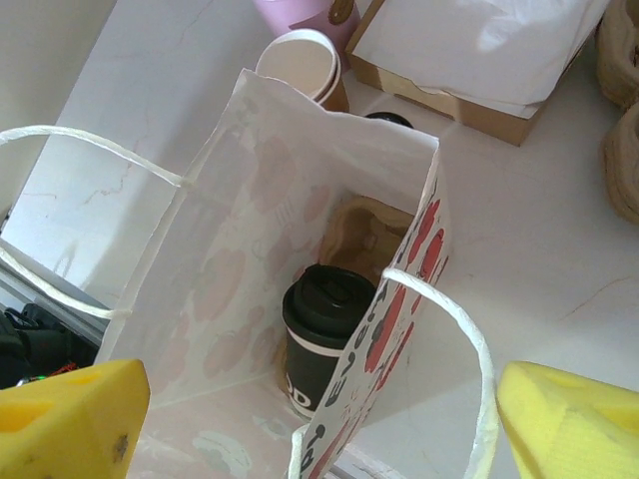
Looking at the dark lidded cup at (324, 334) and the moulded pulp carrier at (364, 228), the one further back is the moulded pulp carrier.
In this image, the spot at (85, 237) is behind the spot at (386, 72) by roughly 16.9 cm.
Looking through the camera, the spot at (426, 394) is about 38.5 cm away.
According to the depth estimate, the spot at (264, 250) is 31.3 cm from the camera.
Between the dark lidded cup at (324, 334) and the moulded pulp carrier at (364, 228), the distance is 12.9 cm.
